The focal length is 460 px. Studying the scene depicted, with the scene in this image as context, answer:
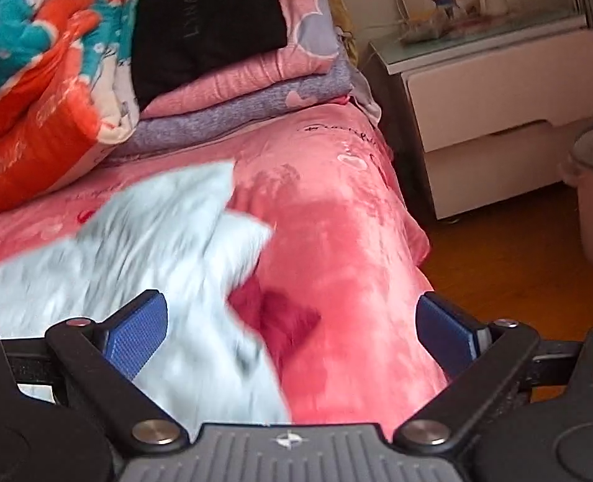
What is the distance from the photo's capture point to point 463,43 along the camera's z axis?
93.6cm

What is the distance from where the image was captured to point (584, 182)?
0.792m

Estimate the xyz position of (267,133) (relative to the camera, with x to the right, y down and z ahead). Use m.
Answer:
(-0.056, -0.206, 0.867)

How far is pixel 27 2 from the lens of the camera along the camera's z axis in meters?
0.738

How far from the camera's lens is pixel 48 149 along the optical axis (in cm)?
87.9

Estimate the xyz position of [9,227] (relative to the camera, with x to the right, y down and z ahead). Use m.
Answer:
(-0.649, -0.015, 0.903)

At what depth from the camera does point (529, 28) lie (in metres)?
0.894

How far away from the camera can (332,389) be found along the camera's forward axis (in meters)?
0.282

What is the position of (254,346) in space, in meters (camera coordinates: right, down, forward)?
(-0.018, 0.044, 0.191)

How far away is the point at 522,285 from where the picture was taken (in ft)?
2.974

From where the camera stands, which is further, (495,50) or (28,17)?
(495,50)

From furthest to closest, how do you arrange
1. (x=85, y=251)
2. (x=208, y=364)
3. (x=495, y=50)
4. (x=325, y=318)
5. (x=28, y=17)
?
(x=495, y=50) > (x=28, y=17) > (x=325, y=318) > (x=85, y=251) > (x=208, y=364)

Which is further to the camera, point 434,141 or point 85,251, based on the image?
point 434,141

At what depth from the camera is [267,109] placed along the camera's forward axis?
3.062ft

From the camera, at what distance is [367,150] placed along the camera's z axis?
74.0cm

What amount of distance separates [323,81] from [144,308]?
871mm

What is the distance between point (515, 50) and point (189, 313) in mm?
964

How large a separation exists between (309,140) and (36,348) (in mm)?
688

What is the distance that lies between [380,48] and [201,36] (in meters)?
0.487

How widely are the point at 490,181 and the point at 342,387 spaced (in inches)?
36.34

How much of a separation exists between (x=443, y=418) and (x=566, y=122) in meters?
1.120

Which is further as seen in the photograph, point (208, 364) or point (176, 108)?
point (176, 108)

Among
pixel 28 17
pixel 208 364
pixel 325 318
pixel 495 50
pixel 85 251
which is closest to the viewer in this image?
pixel 208 364
